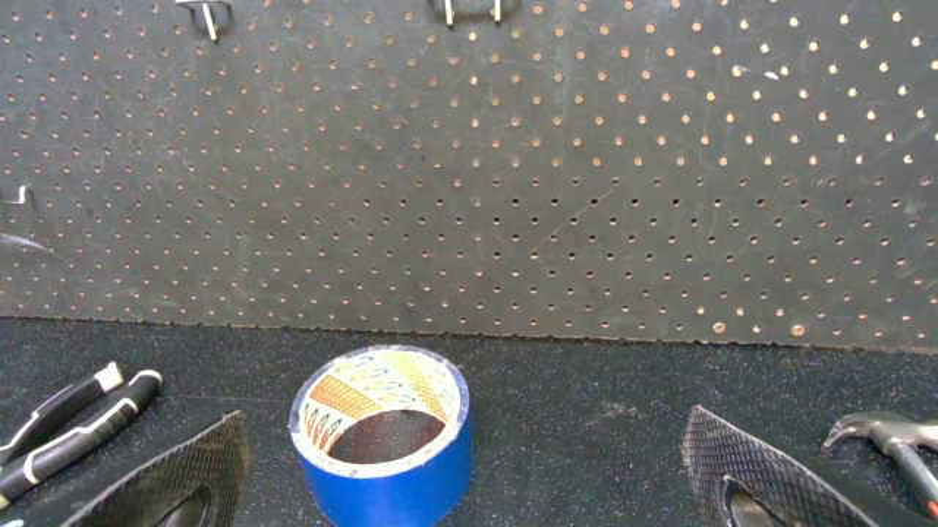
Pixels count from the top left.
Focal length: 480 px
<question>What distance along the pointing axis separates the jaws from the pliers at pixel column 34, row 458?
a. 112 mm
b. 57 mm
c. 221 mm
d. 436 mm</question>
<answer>a.</answer>
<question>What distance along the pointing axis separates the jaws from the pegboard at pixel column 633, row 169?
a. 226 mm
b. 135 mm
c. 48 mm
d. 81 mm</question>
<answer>a.</answer>
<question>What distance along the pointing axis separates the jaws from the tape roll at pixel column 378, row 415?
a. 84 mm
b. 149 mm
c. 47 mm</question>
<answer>b.</answer>
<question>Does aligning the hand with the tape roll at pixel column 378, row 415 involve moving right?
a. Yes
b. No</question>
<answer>b.</answer>
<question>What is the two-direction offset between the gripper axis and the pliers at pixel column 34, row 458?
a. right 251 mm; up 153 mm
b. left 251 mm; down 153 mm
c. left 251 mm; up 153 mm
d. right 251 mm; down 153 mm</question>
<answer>b.</answer>
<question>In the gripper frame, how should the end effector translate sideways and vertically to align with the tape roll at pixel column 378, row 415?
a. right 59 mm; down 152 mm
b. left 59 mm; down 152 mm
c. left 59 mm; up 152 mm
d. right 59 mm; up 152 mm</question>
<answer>b.</answer>
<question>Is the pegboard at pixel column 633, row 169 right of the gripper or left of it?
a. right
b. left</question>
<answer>a.</answer>
